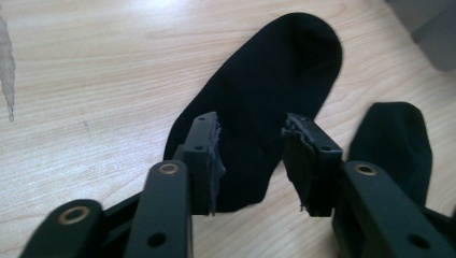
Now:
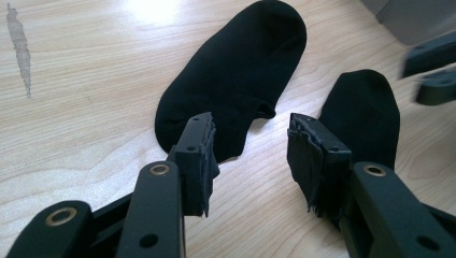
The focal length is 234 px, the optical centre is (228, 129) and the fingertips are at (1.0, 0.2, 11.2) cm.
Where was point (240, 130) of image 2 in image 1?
[263, 176]
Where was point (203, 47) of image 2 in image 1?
[224, 66]
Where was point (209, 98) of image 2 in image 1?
[228, 132]
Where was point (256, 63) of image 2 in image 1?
[282, 89]
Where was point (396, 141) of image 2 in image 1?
[426, 185]
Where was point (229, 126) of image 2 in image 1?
[251, 172]
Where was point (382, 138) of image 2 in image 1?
[415, 185]
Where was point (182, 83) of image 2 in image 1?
[198, 111]
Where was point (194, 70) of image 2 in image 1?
[211, 93]
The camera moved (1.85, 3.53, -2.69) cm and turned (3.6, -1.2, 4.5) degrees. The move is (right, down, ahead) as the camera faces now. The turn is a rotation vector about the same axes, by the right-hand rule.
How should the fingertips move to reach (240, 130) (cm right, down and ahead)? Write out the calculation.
In image 1: (263, 176)
Lens distortion: small
Without the rotation = (263, 176) rotated by (-3.6, 1.2, -4.5) degrees = (273, 189)
Disparity in y = 189 - 130 = 59 px
Pixels from centre = 189 - 129 = 60 px
Depth = (focal length * move down - pixels from centre * move ahead) / disparity = (234 * 3.53 - 60 * (-2.69)) / 59 = (826.02 - (-161.4)) / 59 = 987.42 / 59 = 16.7 cm
Right of the camera = (x - centre x) * depth / focal length = (240 - 228) * 16.7 / 234 = 0.9 cm
Down from the camera = (y - centre y) * depth / focal length = (130 - 129) * 16.7 / 234 = 0.1 cm
Offset = (right, down, depth) - fingertips = (0.9, 0.1, 16.7) - (1.0, 0.2, 11.2) = (-0.1, -0.1, 5.5) cm
Between the fingers? no
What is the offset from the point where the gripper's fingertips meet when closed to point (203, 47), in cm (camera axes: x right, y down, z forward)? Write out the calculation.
In image 1: (224, 66)
Lens distortion: small
Without the rotation = (224, 66) rotated by (-3.6, 1.2, -4.5) degrees = (225, 82)
Disparity in y = 82 - 47 = 35 px
Pixels from centre = 82 - 129 = -47 px
Depth = (focal length * move down - pixels from centre * move ahead) / disparity = (234 * 3.53 - (-47) * (-2.69)) / 35 = (826.02 - 126.43) / 35 = 699.59 / 35 = 20.0 cm
Right of the camera = (x - centre x) * depth / focal length = (203 - 228) * 20.0 / 234 = -2.1 cm
Down from the camera = (y - centre y) * depth / focal length = (47 - 129) * 20.0 / 234 = -7.0 cm
Offset = (right, down, depth) - fingertips = (-2.1, -7.0, 20.0) - (1.0, 0.2, 11.2) = (-3.1, -7.2, 8.8) cm
Between the fingers? no
